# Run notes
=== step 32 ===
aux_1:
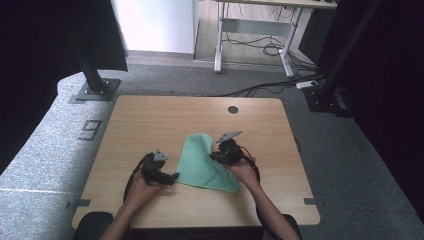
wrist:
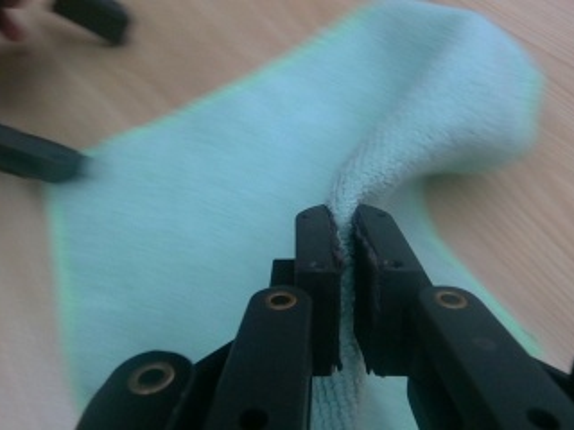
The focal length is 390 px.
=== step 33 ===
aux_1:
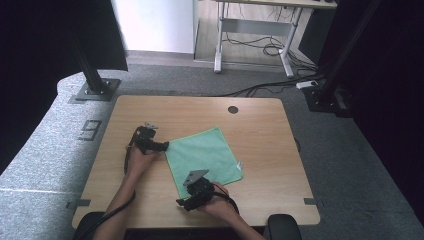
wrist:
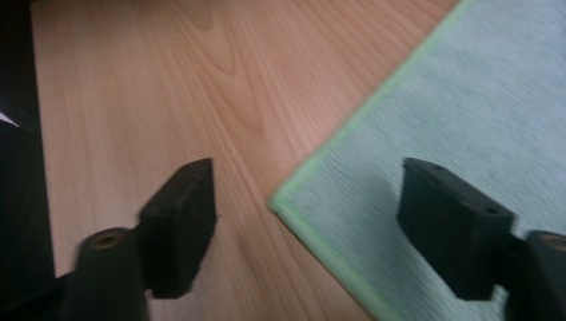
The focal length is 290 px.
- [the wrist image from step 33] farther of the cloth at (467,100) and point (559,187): the cloth at (467,100)
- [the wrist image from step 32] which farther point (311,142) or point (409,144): point (311,142)
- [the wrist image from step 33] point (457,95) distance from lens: 13.9 cm
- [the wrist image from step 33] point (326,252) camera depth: 11.3 cm
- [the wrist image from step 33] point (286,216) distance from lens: 12.0 cm
